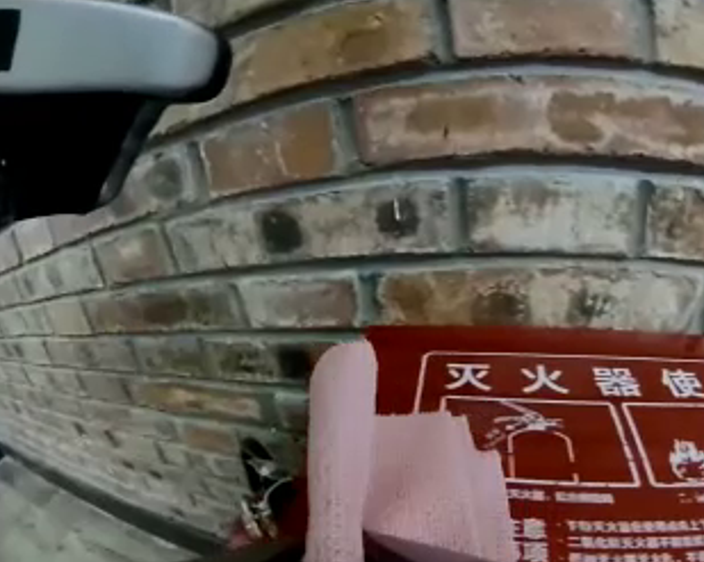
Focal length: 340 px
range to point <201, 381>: 0.35 m
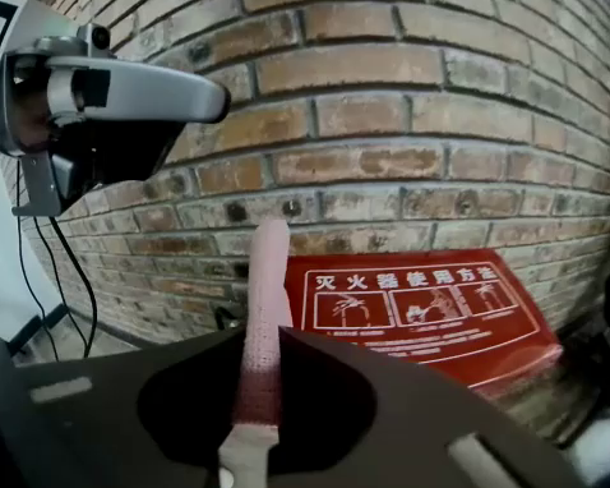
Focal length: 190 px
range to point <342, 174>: 0.25 m
